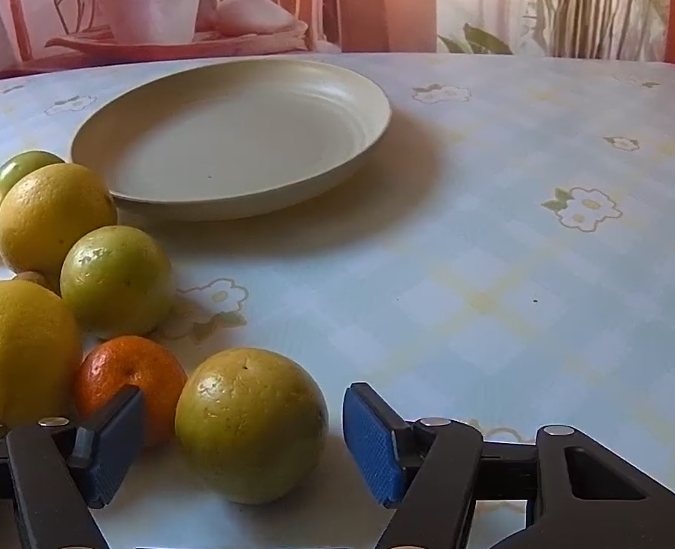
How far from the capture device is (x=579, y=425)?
18.5cm

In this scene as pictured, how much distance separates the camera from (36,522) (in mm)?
60

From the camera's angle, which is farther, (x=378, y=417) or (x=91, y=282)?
(x=91, y=282)

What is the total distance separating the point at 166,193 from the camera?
0.303 meters

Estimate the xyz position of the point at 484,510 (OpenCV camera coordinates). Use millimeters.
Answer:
(44, 66, 149)

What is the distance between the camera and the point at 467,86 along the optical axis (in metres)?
0.412

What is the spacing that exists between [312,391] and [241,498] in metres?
0.035

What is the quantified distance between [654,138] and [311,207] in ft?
0.838

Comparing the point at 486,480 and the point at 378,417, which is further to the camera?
the point at 378,417

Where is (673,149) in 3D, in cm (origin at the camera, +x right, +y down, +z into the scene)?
(23.7, -8.2, 33.6)

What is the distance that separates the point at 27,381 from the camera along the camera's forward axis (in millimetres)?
158

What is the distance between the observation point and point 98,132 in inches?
13.11

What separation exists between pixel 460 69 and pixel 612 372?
318mm

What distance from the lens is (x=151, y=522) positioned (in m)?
0.161

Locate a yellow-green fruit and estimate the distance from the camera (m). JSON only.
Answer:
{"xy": [251, 425], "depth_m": 0.130}

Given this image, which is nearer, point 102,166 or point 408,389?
point 408,389

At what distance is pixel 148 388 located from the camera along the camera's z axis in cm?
17.0
